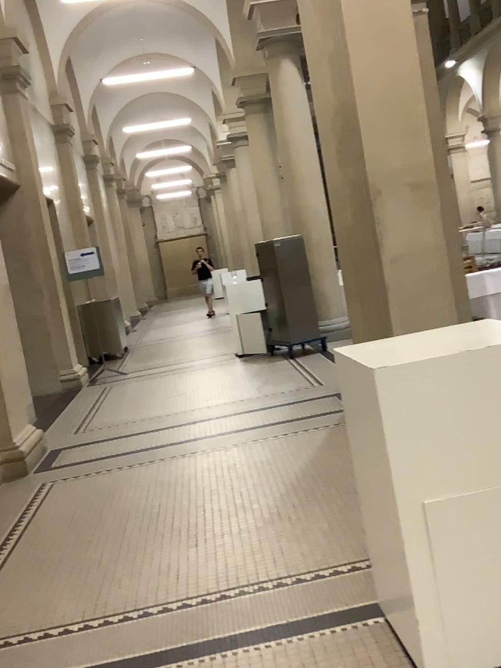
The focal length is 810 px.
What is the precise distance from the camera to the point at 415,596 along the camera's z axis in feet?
8.03

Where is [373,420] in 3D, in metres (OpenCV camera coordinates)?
(0.38, 0.27, 2.51)

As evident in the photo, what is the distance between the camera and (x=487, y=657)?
2.48 m

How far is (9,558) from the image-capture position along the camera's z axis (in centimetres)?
439

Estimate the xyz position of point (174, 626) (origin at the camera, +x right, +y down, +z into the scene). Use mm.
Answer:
(-295, 1136, 3207)

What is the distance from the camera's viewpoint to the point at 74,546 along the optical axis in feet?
14.3

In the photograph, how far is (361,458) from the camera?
8.92ft

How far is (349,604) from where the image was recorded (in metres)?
3.11

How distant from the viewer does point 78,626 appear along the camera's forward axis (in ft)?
11.1

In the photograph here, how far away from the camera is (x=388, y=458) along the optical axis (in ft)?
7.98

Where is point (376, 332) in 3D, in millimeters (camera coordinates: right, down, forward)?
(494, -6, 3168)

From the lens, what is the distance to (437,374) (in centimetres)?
239
